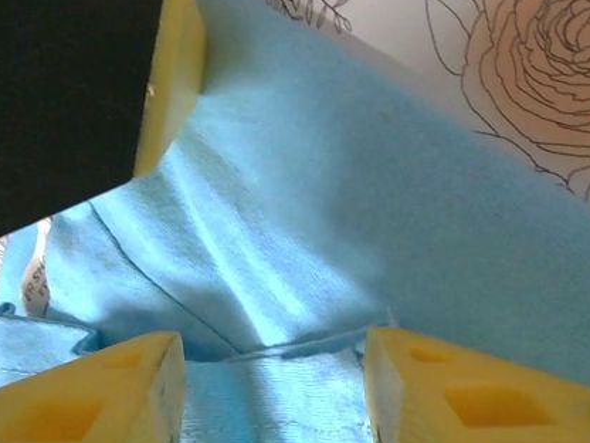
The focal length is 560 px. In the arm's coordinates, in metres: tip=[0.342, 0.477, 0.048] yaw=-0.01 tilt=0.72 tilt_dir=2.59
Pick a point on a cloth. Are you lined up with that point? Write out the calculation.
Cloth: pixel (315, 208)
Where the gripper would land if lowered vertically: (344, 309)
Error right in the image ≈ -0.006 m
Error up in the image ≈ 0.021 m
Image right, in the arm's axes = (cos(yaw), sin(yaw)) = (cos(-0.01), sin(-0.01)) = (1.000, -0.010)
Image up, in the arm's axes = (-sin(yaw), cos(yaw)) = (0.010, 1.000)
Move = error right × image right + error up × image up = -0.006 × (1.000, -0.010) + 0.021 × (0.010, 1.000) = (-0.006, 0.021) m
New position = tip + move = (0.342, 0.477) + (-0.006, 0.021) = (0.336, 0.498) m
Distance to move = √((-0.006)² + 0.021²) = 0.022 m
Lined up (within 0.02 m)? 0.022 ≥ 0.02, so no
